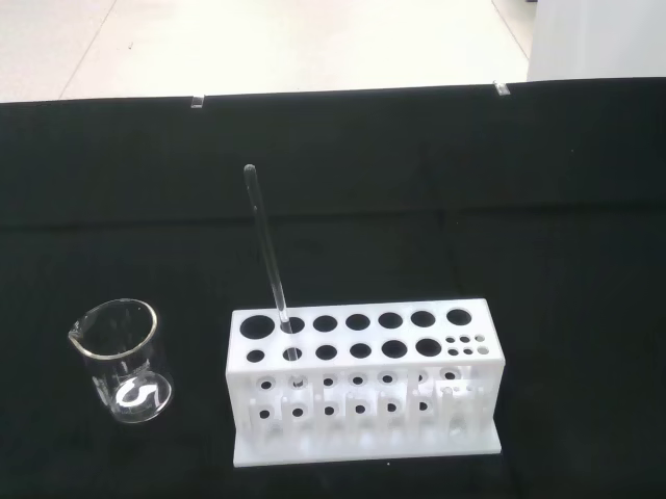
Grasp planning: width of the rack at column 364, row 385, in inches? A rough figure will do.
5 in.
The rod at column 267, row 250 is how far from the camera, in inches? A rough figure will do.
19 in.
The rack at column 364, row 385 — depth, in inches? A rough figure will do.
21 in.
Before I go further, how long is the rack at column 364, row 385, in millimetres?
227 mm.
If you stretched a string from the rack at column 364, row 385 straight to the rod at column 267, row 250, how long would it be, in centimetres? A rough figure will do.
15 cm.
